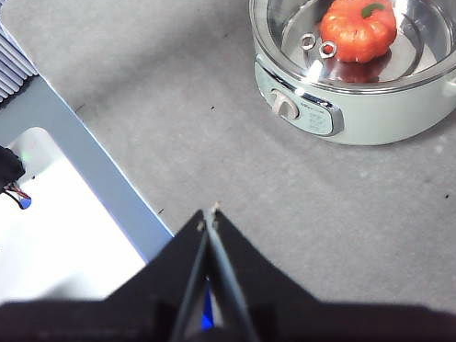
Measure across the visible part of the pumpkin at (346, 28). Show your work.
Real span ≈ 8.1 cm
Edges: (319, 26), (396, 32)
Apparent span = √((396 − 319)² + (32 − 26)²) = 77 px
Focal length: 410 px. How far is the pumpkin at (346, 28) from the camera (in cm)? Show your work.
Distance from the camera = focal length × real span ÷ apparent span = 410 × 8.1 ÷ 77 = 43.1 cm
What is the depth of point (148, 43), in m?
0.65
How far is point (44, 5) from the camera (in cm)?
75.1
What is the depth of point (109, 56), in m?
0.66
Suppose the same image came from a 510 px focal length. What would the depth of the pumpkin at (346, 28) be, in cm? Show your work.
Distance from the camera = focal length × real span ÷ apparent span = 510 × 8.1 ÷ 77 = 53.6 cm
